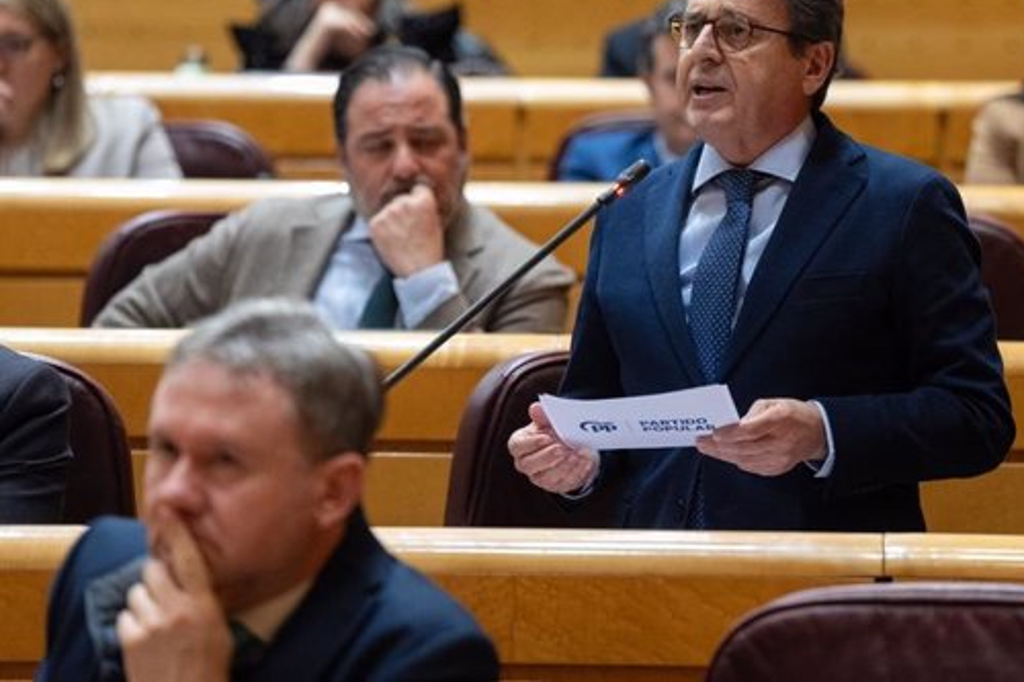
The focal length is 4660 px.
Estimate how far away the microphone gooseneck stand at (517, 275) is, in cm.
533.2
